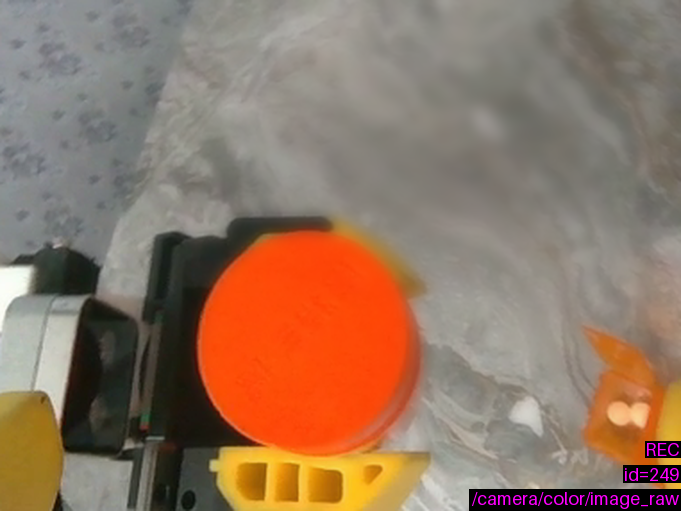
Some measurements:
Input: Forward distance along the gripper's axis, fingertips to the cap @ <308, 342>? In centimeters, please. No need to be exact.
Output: 6 cm.
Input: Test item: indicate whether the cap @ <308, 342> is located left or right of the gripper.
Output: Left.
